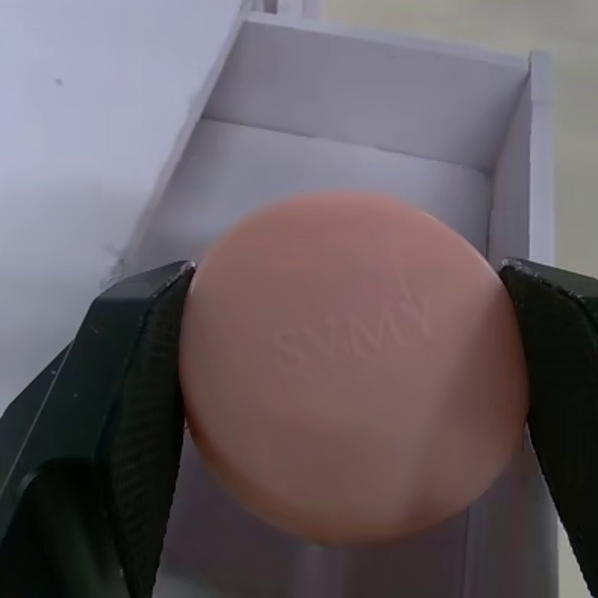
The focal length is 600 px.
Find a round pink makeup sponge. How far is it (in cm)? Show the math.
Position in the image: (351, 370)
Edge pixels: (322, 193), (381, 543)
Size in pixels = sqrt((381 - 322)^2 + (543 - 193)^2) = 355 px
True size ≈ 5.3 cm
Depth = focal length * true size / size in pixels = 600 * 5.3 / 355 = 9.0 cm
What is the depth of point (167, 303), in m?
0.09
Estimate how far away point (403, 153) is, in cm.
18.8
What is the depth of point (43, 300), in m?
0.10
